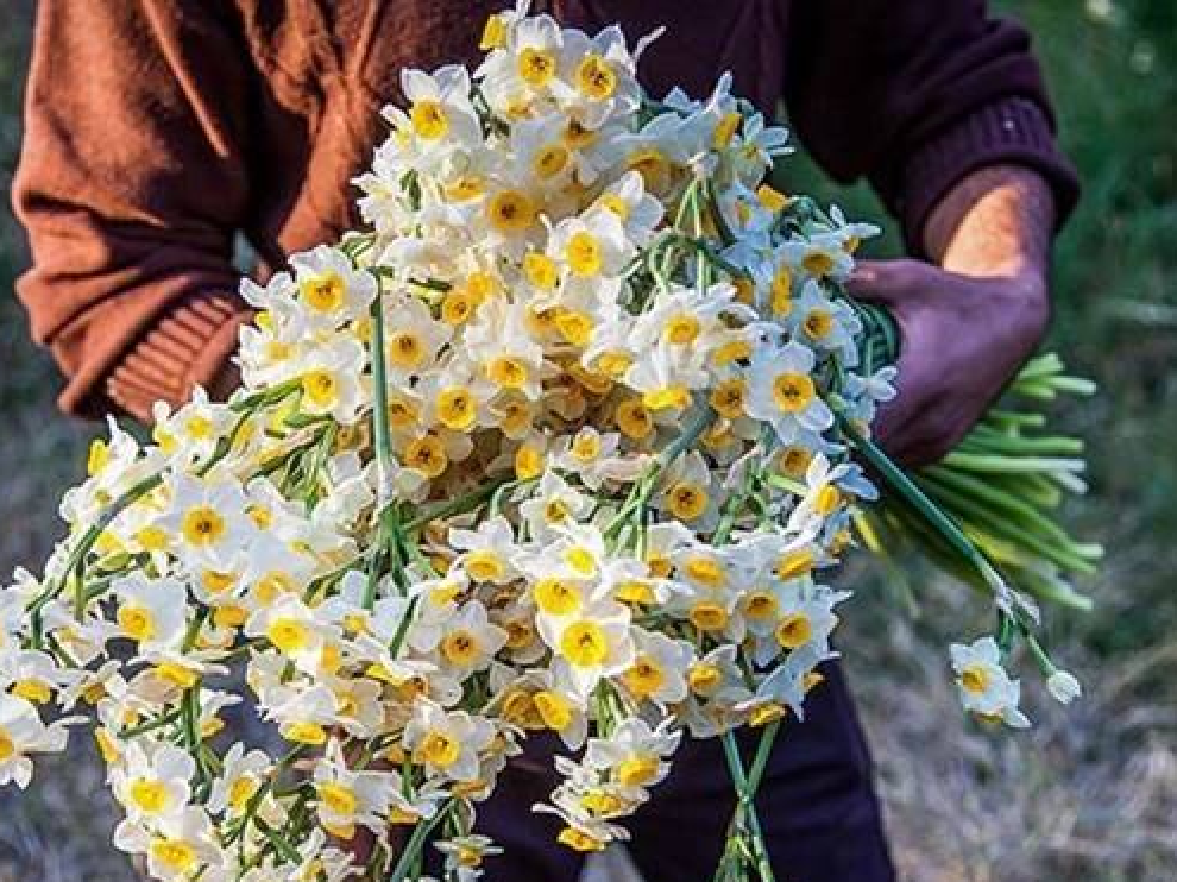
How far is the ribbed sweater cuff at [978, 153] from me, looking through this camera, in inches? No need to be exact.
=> 88
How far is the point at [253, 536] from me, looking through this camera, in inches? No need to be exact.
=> 65
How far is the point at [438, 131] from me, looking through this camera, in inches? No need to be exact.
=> 67
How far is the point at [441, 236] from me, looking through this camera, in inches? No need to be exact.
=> 67
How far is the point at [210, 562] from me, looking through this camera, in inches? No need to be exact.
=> 65
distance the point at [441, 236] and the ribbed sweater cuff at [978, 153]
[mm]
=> 613
